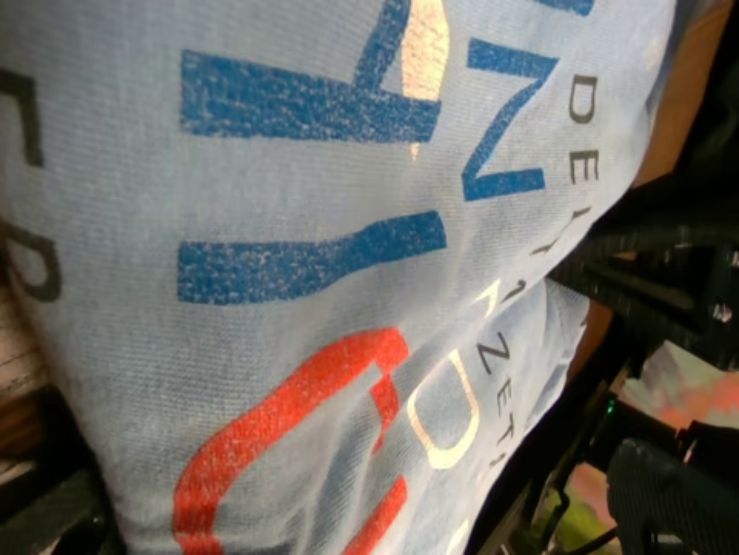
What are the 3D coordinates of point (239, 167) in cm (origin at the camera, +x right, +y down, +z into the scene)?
(-1.7, -1.4, 6.5)

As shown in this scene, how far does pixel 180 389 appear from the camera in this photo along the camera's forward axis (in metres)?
0.070

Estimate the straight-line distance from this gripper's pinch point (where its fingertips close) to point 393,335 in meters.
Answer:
0.023

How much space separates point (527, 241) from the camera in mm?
131

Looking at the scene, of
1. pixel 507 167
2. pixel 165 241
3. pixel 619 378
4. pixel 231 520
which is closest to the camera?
pixel 165 241

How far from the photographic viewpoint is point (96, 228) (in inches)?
2.25

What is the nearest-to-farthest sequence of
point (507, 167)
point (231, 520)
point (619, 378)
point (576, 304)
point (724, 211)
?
point (231, 520)
point (507, 167)
point (724, 211)
point (576, 304)
point (619, 378)

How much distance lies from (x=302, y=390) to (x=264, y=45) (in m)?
0.053

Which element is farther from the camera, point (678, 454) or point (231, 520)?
point (678, 454)

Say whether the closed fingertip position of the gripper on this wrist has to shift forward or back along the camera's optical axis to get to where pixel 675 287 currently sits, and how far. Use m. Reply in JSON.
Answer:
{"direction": "forward", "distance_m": 0.087}

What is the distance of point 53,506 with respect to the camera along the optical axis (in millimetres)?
73

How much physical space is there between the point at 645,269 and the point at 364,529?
0.468 ft

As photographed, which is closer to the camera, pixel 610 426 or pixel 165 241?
pixel 165 241

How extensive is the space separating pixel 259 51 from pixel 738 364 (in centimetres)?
19.2

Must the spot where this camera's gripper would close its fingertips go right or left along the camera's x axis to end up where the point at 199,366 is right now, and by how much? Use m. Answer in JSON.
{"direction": "left", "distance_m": 0.024}

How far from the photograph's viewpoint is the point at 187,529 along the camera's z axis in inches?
3.14

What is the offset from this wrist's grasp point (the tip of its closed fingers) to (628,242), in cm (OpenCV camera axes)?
(9.1, -4.6, 7.9)

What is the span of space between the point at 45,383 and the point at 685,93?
0.392 metres

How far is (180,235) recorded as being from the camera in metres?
0.062

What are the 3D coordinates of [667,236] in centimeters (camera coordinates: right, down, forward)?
(10.1, -1.4, 16.8)

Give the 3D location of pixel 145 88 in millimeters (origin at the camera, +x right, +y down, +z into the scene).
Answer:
(-24, -20, 54)

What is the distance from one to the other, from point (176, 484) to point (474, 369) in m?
0.093

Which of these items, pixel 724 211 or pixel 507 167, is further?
pixel 724 211

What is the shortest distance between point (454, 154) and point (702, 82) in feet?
1.170

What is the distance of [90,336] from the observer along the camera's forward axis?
0.063m

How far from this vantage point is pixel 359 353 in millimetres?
93

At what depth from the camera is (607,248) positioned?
0.585 feet
